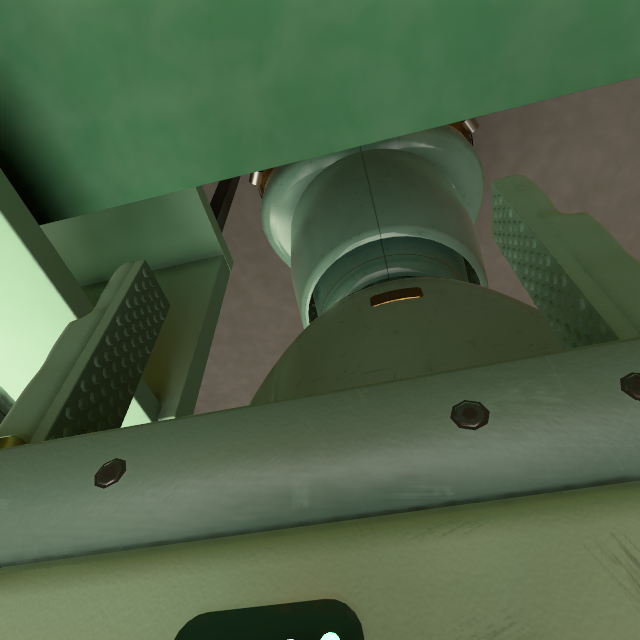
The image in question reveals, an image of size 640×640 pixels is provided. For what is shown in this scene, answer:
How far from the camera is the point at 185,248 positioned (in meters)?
0.771

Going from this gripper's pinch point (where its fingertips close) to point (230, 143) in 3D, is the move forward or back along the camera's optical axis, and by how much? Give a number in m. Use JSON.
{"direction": "forward", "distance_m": 0.242}

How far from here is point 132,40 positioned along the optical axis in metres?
0.346

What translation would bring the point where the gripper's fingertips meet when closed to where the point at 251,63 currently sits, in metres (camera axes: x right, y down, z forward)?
(-0.052, -0.174, 0.205)

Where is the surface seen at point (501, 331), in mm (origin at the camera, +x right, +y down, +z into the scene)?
(175, 11, 445)

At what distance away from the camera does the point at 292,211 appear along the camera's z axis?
94.7 cm

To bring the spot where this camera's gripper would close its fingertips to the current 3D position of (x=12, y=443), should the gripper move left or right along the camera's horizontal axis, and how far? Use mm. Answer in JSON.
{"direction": "left", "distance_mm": 60}

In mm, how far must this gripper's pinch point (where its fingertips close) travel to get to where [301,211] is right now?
745

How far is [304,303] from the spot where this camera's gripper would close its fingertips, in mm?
604

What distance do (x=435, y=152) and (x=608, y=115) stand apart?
1.738 feet

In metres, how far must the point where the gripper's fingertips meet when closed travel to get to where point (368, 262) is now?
0.540

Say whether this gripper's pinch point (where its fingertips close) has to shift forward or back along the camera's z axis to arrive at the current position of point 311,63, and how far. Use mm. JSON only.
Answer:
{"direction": "forward", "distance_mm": 206}

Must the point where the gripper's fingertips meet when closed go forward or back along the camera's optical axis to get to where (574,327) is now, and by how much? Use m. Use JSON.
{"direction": "back", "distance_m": 0.053}

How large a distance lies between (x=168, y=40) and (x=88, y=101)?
0.084 meters

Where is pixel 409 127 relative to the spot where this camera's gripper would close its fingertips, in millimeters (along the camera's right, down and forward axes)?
(76, -138, 236)

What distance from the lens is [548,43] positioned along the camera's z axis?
350 mm

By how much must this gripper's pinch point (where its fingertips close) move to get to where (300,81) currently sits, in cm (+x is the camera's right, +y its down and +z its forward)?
(-1.4, -16.4, 21.3)

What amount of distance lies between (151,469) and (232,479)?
1.3 centimetres

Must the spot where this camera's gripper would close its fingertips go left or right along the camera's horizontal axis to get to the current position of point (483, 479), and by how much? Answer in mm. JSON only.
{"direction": "right", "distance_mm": 19}

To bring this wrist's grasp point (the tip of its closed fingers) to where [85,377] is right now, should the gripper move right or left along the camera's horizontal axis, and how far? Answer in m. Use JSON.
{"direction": "left", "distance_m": 0.055}
